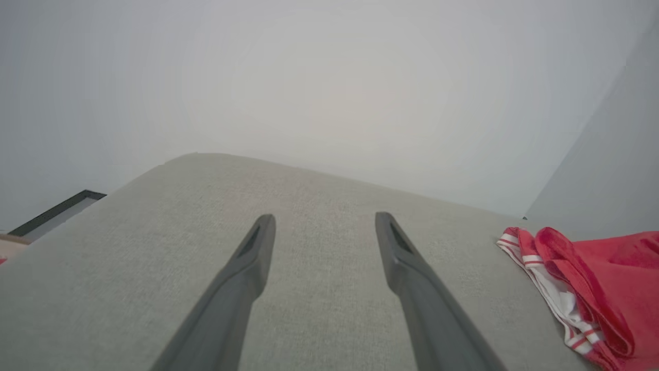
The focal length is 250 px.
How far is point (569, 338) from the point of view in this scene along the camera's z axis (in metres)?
0.22

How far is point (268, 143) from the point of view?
631 mm

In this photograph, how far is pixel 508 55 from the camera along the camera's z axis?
1.618 feet

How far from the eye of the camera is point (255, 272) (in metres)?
0.08

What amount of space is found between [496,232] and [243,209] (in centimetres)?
34.8

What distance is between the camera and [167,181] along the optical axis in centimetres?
37.1

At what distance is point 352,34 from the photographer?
19.76 inches

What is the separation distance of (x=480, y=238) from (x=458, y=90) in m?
0.34

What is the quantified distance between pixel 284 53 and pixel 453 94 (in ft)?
1.21

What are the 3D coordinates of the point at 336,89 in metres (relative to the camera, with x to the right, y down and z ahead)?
(0.020, -0.194, 0.554)

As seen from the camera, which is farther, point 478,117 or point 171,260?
point 478,117

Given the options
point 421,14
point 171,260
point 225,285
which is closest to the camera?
point 225,285

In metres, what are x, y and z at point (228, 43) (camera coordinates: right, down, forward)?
(-0.212, -0.288, 0.532)

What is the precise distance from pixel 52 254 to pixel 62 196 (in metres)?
0.79

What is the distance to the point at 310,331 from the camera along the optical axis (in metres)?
0.20

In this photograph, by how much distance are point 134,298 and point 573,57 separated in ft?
2.62

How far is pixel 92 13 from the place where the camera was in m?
0.52

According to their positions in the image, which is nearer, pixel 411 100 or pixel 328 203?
pixel 328 203

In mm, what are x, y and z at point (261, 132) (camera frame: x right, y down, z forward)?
(-162, -113, 620)

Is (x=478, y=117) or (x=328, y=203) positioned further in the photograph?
(x=478, y=117)

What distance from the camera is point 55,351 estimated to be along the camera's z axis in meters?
0.17

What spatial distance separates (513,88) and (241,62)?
23.14 inches

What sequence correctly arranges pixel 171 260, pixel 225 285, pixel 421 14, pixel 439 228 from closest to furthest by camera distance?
1. pixel 225 285
2. pixel 171 260
3. pixel 439 228
4. pixel 421 14
